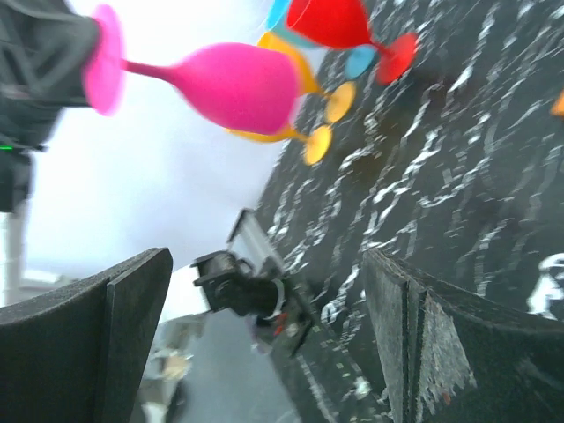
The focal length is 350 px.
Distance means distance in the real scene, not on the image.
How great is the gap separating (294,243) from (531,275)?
37.2 cm

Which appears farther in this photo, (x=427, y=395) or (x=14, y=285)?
(x=14, y=285)

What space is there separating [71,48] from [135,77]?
1.395 ft

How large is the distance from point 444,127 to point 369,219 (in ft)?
0.464

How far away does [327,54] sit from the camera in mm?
710

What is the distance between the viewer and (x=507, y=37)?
1.170 ft

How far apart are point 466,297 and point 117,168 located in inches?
28.87

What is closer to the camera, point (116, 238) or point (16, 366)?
point (16, 366)

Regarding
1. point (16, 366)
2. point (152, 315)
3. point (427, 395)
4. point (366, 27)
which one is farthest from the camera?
point (366, 27)

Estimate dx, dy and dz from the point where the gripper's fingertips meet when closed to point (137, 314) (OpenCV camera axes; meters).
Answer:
(-0.039, 0.016, -0.037)

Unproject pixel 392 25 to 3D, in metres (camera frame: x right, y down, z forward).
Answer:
(0.173, -0.297, 0.541)

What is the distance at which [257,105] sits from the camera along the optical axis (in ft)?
1.014

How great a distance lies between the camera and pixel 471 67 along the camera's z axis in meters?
0.385

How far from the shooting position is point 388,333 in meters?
0.115

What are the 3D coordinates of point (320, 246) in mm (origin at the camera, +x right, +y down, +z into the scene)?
(58, 48, 532)

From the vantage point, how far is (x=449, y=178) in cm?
36.6

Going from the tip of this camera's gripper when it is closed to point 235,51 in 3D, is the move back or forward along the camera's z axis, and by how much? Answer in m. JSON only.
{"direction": "forward", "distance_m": 0.146}

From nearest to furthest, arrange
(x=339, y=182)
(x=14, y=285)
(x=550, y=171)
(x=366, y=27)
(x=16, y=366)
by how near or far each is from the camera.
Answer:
(x=16, y=366)
(x=550, y=171)
(x=14, y=285)
(x=366, y=27)
(x=339, y=182)

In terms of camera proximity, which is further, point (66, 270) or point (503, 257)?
point (66, 270)

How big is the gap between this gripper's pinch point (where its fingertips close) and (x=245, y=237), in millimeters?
649

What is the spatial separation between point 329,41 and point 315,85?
11.2 centimetres

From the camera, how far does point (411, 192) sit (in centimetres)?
40.5

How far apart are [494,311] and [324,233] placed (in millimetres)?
454

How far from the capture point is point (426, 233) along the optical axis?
1.216 ft

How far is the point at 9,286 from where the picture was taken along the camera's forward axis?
0.406 meters

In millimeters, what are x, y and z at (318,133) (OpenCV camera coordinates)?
(66, -150, 638)

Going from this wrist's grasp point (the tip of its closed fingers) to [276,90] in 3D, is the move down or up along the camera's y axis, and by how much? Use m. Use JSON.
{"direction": "up", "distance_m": 0.128}
